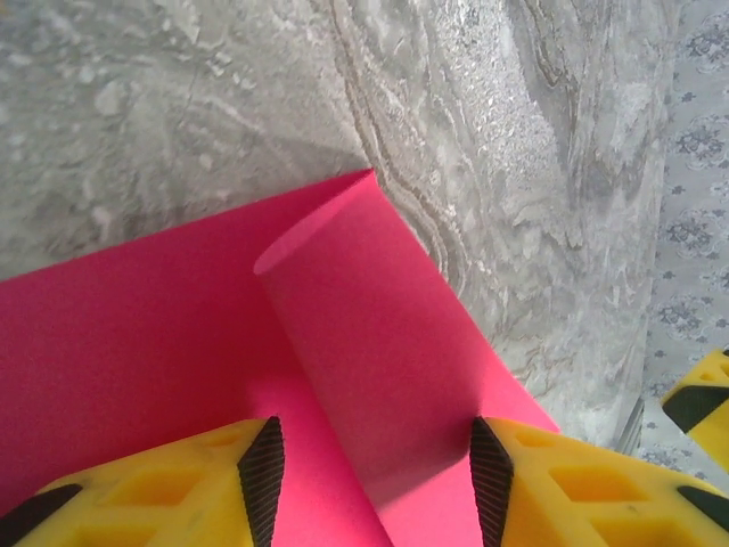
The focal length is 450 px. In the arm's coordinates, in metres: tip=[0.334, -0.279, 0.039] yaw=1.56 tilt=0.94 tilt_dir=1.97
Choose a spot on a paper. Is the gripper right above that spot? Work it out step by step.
Paper: pixel (300, 307)
Spot straight below the gripper: (331, 424)
Error right in the picture ≈ -0.004 m
Error up in the picture ≈ 0.027 m
Picture right, in the arm's axes = (cos(yaw), sin(yaw)) = (cos(1.56), sin(1.56)) = (0.011, 1.000)
Picture up, in the arm's axes = (-sin(yaw), cos(yaw)) = (-1.000, 0.011)
Move = error right × picture right + error up × picture up = -0.004 × (0.011, 1.000) + 0.027 × (-1.000, 0.011) = (-0.027, -0.004) m
Target = tip + move = (0.334, -0.279) + (-0.027, -0.004) = (0.307, -0.283) m
Length of the move = √((-0.027)² + (-0.004)²) = 0.027 m
Lined up (within 0.02 m)? 0.027 ≥ 0.02, so no
